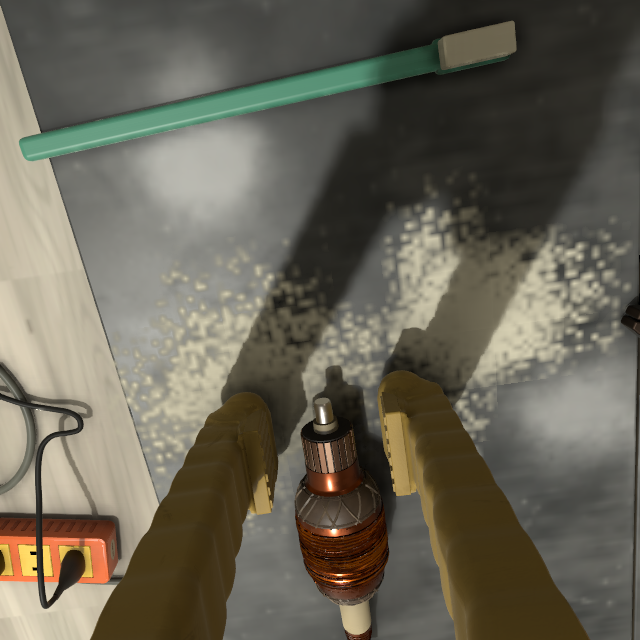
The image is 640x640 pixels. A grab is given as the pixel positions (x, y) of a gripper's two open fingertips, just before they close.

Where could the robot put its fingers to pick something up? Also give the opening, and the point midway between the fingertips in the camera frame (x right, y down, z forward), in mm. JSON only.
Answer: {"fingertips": [[269, 494], [403, 471]], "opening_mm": 62, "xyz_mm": [7, 74, 241]}

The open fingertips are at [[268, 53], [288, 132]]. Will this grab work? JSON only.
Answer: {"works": true}

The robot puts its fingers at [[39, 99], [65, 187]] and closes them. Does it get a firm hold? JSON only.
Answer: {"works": false, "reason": "off_balance"}

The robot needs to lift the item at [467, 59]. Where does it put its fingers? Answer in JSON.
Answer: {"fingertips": [[250, 51], [270, 142]]}

